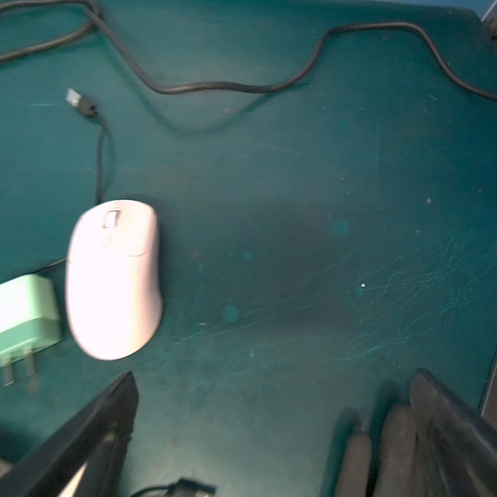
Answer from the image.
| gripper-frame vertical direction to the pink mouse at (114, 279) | down |
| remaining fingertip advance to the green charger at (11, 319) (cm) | 8.1 |
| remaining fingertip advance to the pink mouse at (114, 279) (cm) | 10.1 |
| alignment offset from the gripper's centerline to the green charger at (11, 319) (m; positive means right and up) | (-0.178, -0.044) |
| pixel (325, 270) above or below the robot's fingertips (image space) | above |
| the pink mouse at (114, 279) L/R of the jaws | left |
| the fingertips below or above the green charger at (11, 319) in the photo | below |
